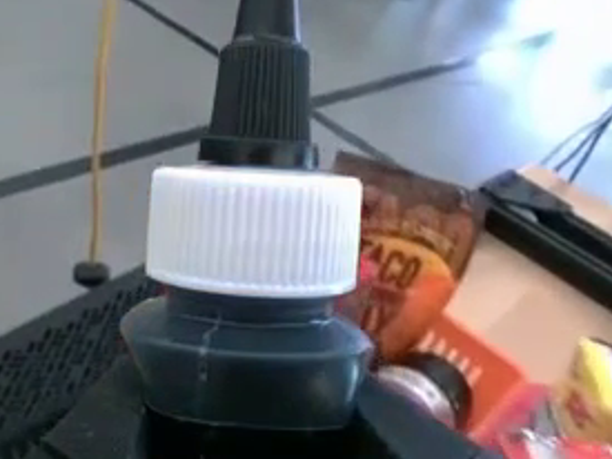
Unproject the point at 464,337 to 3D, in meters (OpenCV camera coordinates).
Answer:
(0.076, 0.054, 0.376)

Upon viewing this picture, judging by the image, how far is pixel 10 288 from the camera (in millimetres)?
1481

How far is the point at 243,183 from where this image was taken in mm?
83

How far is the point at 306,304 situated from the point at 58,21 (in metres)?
2.919

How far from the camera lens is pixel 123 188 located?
6.439 feet

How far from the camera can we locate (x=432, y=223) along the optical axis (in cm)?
35.5

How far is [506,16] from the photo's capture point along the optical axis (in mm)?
4860

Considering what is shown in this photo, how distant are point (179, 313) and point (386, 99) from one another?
313.1cm

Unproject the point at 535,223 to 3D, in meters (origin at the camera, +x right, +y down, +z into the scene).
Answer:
(0.172, -0.003, 0.596)

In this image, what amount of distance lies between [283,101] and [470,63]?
3.980m

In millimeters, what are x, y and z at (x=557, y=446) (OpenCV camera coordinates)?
(71, 63, 221)

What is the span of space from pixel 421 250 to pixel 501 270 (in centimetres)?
22.0

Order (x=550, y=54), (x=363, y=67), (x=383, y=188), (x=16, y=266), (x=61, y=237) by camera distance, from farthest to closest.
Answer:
(x=550, y=54) > (x=363, y=67) > (x=61, y=237) > (x=16, y=266) > (x=383, y=188)

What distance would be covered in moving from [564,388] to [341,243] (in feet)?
0.700

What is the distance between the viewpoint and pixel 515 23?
188.21 inches

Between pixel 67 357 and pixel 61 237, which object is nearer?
pixel 67 357

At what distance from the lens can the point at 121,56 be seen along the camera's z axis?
8.760 feet

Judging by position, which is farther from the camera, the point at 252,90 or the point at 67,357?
the point at 67,357

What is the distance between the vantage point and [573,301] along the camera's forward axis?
0.558 meters

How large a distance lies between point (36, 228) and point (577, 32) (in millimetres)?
4316

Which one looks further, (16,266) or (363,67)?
(363,67)

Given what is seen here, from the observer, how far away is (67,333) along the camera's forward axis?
71.1 centimetres

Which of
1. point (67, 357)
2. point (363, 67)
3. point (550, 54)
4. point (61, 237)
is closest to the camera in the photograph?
point (67, 357)
